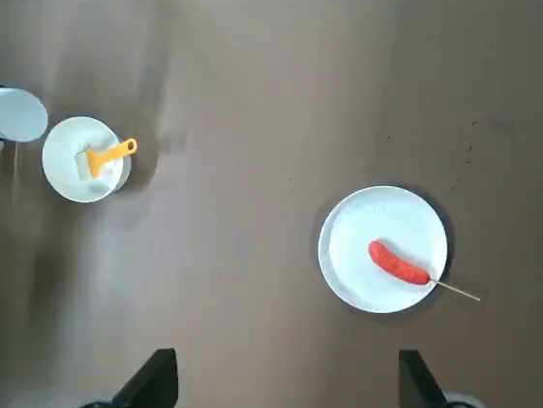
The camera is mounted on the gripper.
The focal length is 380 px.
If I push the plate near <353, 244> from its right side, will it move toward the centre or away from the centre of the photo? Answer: toward the centre
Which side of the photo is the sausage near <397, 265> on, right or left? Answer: right
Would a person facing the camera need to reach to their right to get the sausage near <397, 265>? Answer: no
